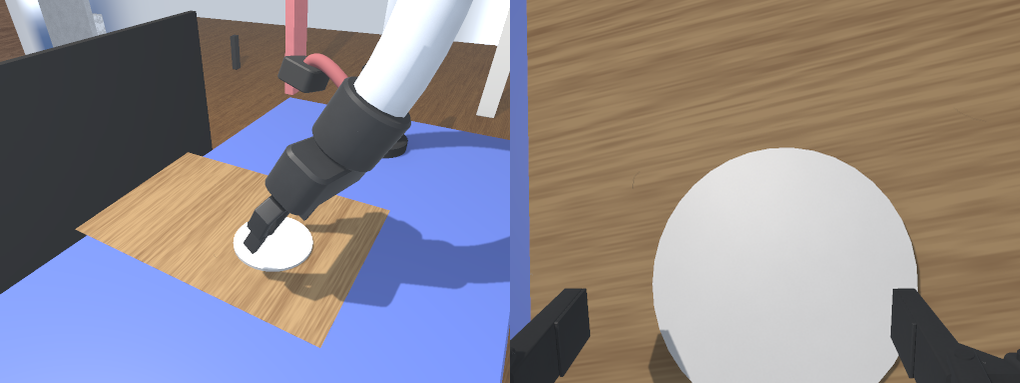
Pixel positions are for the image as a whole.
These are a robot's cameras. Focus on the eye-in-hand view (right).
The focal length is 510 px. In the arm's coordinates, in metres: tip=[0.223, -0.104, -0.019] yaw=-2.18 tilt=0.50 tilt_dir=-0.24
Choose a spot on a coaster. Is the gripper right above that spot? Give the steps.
Coaster: at (782, 283)
Where the gripper would land: (758, 311)
Error right in the image ≈ 0.010 m
Error up in the image ≈ 0.010 m
Image right, in the arm's axes = (cos(yaw), sin(yaw)) = (cos(-2.18), sin(-2.18)) = (-0.572, -0.820)
Image up, in the arm's axes = (-sin(yaw), cos(yaw)) = (0.820, -0.572)
Move = error right × image right + error up × image up = 0.010 × (-0.572, -0.820) + 0.010 × (0.820, -0.572) = (0.002, -0.014) m
Target = tip + move = (0.223, -0.104) + (0.002, -0.014) = (0.225, -0.118) m
Distance to move = √(0.002² + (-0.014)²) = 0.014 m
Lined up (within 0.02 m)? 0.014 < 0.02, so yes
